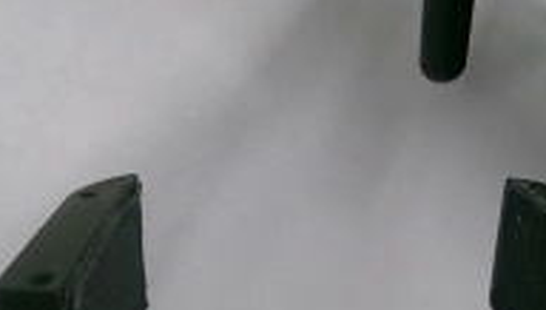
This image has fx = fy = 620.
What's the z-distance of the spot at pixel (x=541, y=83) from the camera? I need it in m. Close to 0.297 m.
What's the z-distance of the spot at pixel (x=447, y=228) from the camera? I need it in m. Close to 0.218 m.
What's the z-distance of the spot at pixel (x=359, y=209) from the camera? I need it in m. Close to 0.201 m.
What's the z-distance of the spot at pixel (x=177, y=288) from the camera? I need it in m. Close to 0.156 m.
What's the z-distance of the spot at pixel (x=541, y=271) from the camera? I need it in m. Close to 0.092 m.
